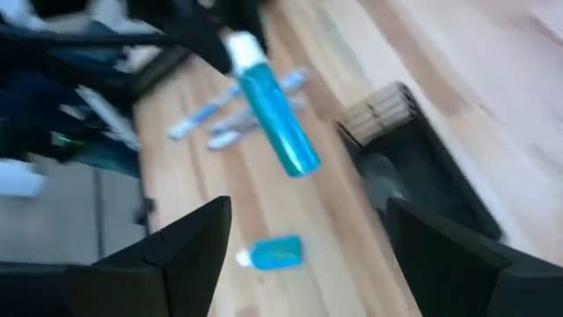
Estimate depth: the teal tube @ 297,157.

About 6.4 inches.

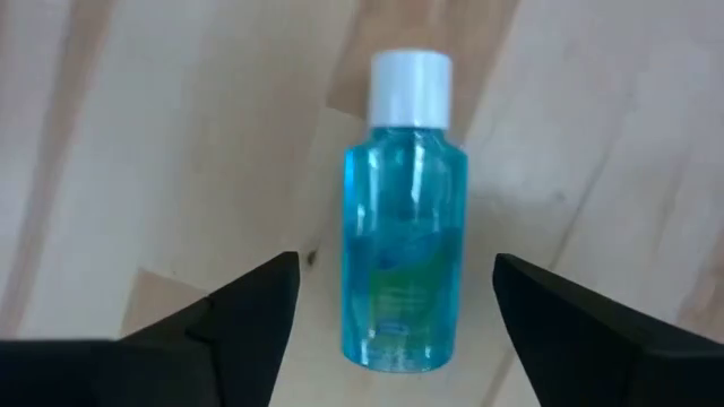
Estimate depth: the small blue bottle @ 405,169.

About 3.7 inches.

